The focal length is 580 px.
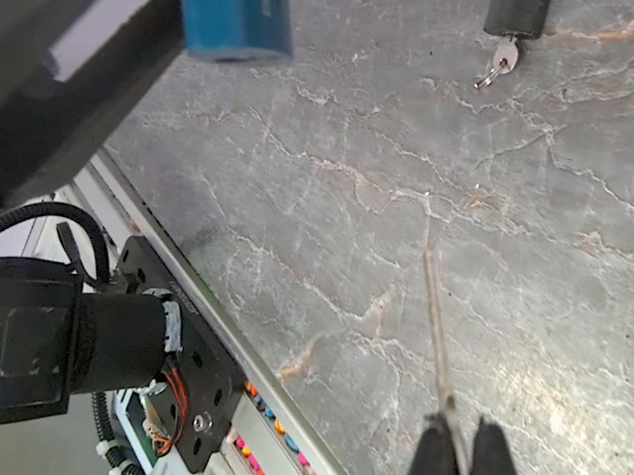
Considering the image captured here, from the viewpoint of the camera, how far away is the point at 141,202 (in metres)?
0.581

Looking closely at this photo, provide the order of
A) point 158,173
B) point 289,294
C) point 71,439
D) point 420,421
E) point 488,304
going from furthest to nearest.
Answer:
1. point 71,439
2. point 158,173
3. point 289,294
4. point 420,421
5. point 488,304

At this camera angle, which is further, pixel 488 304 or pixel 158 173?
pixel 158 173

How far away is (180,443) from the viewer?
18.27 inches

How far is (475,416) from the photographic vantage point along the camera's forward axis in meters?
0.288

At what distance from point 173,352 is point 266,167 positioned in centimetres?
14.4

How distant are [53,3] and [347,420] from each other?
30.3 centimetres

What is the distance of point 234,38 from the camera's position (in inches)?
3.64

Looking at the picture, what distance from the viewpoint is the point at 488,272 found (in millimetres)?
288

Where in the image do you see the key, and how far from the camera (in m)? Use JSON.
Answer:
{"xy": [436, 319], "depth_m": 0.303}

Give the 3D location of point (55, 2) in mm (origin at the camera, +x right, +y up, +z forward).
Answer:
(-34, 30, 84)

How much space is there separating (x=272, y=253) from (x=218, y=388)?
0.296ft

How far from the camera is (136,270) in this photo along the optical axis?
0.546 metres

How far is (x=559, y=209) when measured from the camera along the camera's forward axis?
260 millimetres

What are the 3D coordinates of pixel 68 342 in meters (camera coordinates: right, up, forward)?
(-0.143, -0.054, 0.417)

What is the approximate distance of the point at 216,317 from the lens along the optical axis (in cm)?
46.4

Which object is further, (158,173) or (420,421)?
(158,173)

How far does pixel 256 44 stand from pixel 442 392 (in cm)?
23.4
